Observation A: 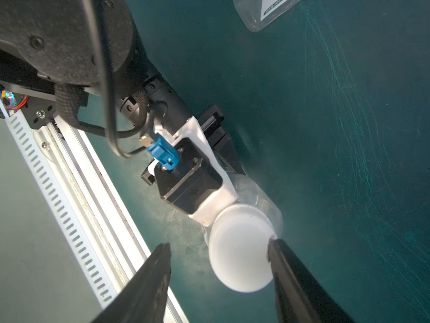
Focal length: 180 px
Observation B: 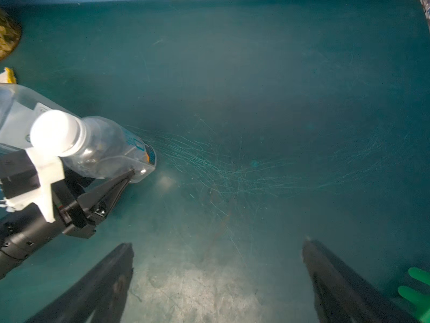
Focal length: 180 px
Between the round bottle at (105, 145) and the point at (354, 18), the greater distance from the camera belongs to the point at (354, 18).
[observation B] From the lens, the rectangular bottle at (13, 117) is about 0.239 metres away.
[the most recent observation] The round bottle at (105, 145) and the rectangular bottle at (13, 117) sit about 0.148 metres from each other.
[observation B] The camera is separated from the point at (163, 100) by 0.370 metres.
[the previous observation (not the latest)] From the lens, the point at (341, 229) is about 0.253 metres away.
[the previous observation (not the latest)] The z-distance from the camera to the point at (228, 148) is 0.205 metres.
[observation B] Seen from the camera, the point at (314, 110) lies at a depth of 0.333 metres.
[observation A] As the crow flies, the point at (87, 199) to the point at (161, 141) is 0.264 metres.
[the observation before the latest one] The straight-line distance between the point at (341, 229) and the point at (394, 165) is 0.104 metres.
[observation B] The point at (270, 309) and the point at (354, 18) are 0.541 metres apart.
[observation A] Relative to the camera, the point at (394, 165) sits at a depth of 0.236 metres.
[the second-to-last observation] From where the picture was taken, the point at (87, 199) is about 0.317 metres away.
